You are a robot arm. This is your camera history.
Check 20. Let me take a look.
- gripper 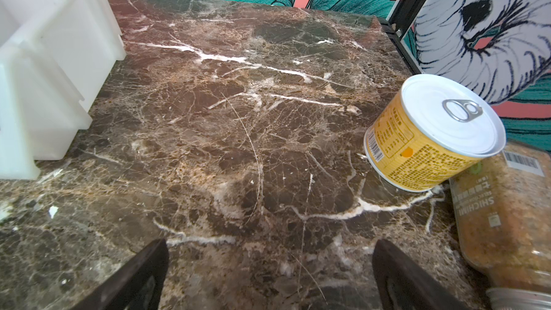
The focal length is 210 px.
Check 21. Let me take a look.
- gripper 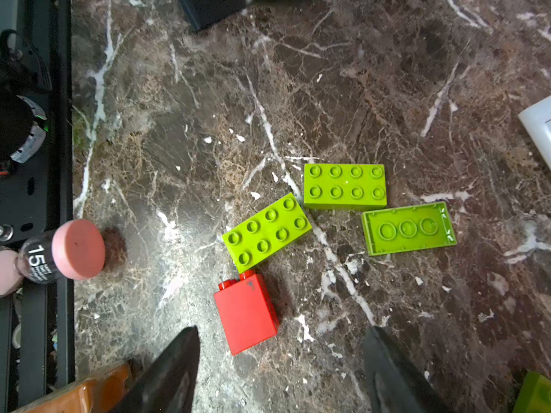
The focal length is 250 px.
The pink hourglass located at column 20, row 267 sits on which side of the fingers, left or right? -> left
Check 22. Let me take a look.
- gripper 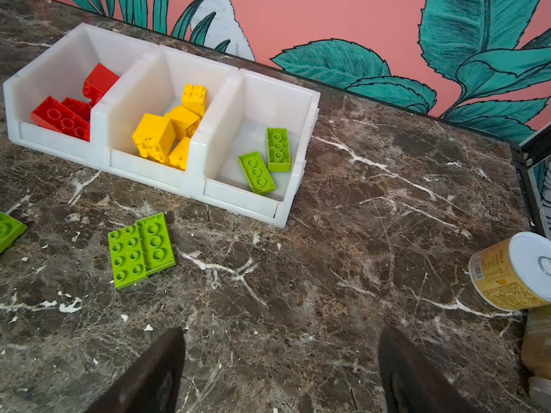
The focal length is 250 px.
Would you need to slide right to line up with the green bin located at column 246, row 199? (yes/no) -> no
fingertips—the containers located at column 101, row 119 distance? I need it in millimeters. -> approx. 315 millimeters
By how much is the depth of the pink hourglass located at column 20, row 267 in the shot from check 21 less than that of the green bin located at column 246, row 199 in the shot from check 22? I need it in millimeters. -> 124 millimeters
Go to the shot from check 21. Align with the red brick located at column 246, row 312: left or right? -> left
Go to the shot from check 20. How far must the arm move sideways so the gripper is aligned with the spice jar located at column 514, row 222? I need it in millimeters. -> right: 156 millimeters
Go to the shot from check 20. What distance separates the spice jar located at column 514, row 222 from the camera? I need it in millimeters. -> approx. 131 millimeters
